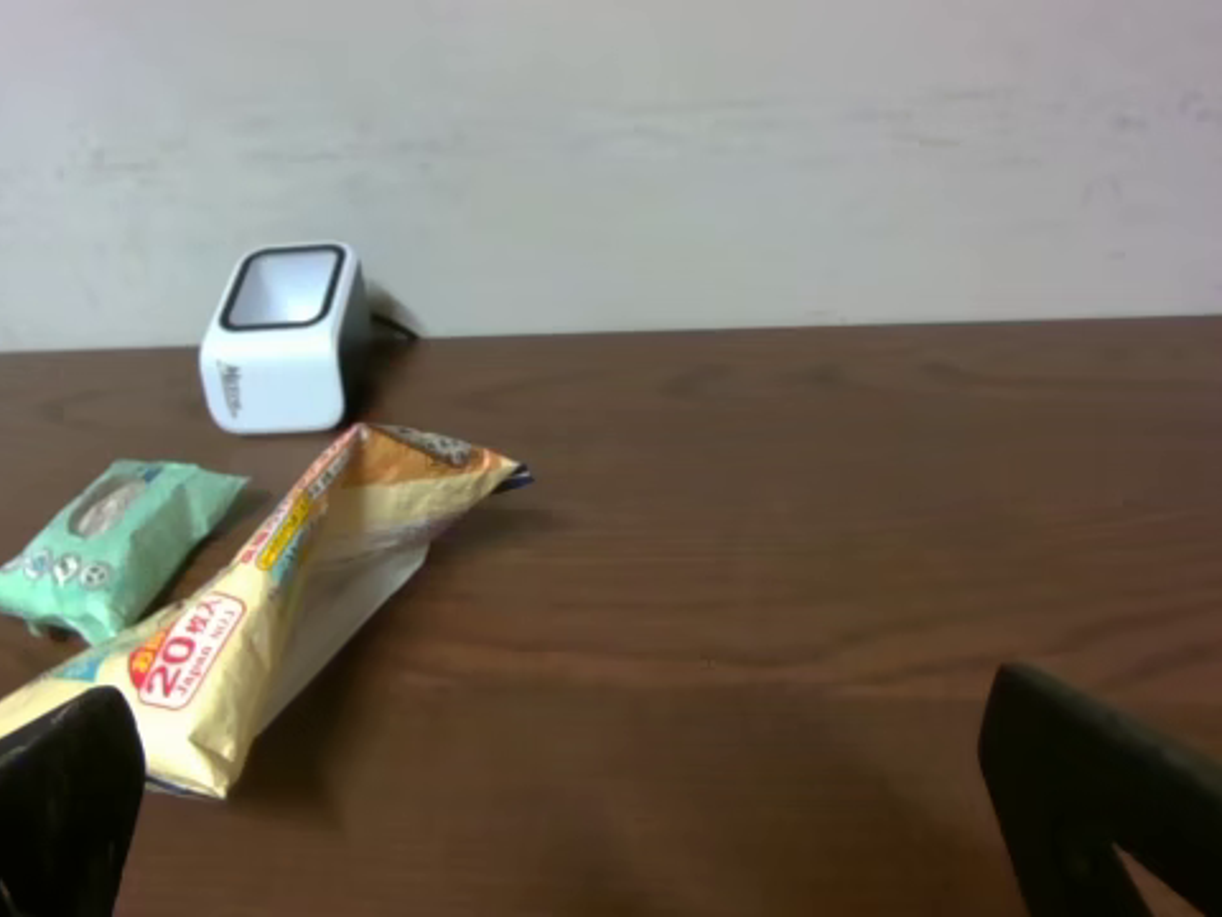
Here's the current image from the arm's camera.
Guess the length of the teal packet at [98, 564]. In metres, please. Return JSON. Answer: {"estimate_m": 0.102}
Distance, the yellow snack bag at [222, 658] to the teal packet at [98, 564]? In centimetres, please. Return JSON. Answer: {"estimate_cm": 15.0}
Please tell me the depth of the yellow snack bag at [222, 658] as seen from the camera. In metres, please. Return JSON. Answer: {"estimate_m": 0.248}
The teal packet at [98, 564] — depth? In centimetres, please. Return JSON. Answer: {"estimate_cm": 36.0}
